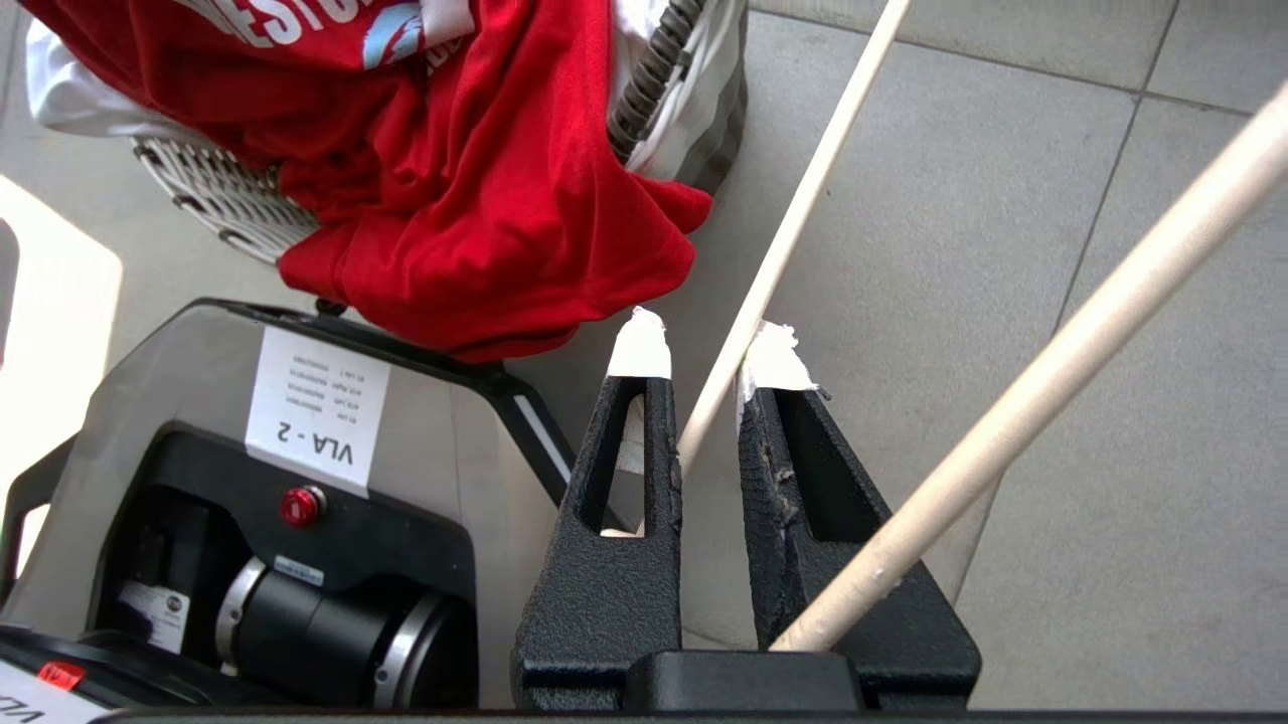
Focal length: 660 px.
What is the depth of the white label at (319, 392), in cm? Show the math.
Physical size ~ 9.4 cm
Opposite edges: (304, 475), (328, 344)
Size in the image = sqrt((328 - 304)**2 + (475 - 344)**2) = 133 px
Depth = focal length * physical size / size in the image = 660 * 9.4 / 133 = 46.6 cm
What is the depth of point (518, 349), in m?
0.373
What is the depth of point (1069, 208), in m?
0.555
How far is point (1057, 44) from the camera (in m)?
0.543
